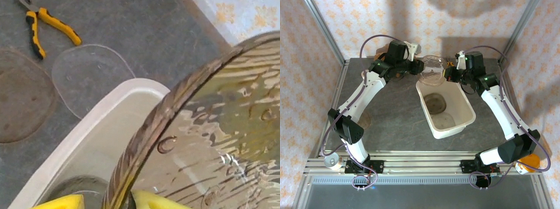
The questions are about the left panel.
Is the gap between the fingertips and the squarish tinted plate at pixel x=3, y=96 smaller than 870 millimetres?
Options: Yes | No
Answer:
Yes
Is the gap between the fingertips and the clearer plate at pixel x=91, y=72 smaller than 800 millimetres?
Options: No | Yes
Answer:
Yes
